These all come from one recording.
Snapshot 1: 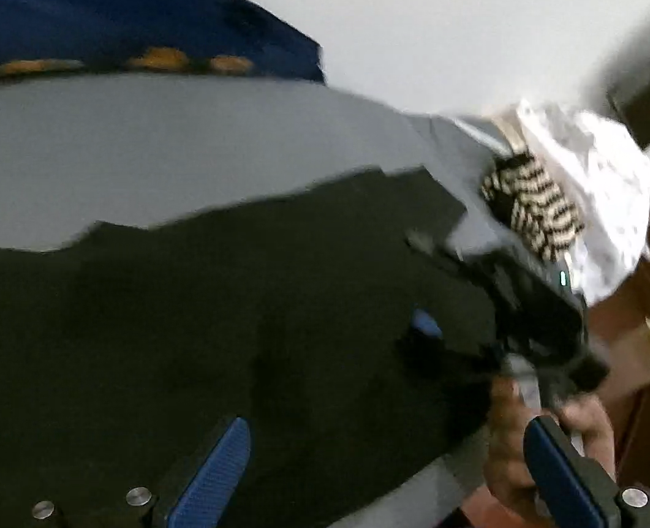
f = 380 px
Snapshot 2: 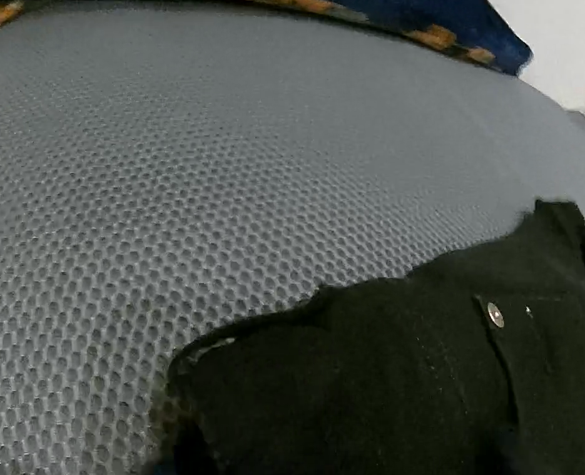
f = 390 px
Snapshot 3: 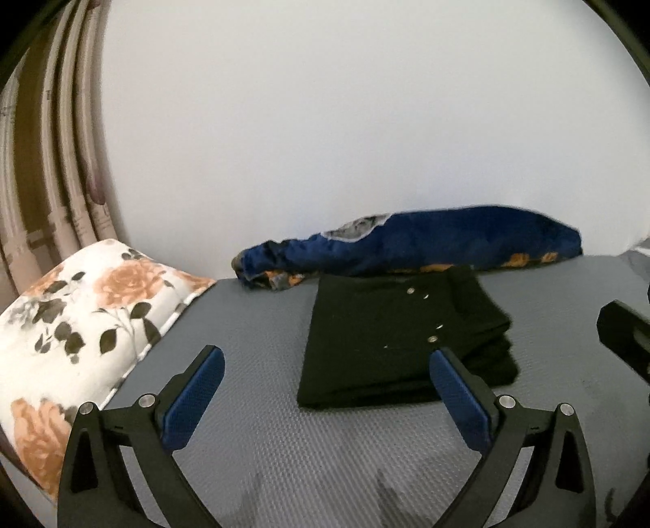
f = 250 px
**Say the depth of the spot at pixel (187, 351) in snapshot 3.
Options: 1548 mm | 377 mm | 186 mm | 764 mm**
377 mm

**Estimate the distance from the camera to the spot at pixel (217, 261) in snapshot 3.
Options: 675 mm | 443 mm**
675 mm

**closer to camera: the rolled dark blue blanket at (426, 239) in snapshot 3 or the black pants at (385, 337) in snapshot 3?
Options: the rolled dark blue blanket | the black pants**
the black pants

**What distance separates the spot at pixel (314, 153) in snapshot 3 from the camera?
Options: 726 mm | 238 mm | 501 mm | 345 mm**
501 mm

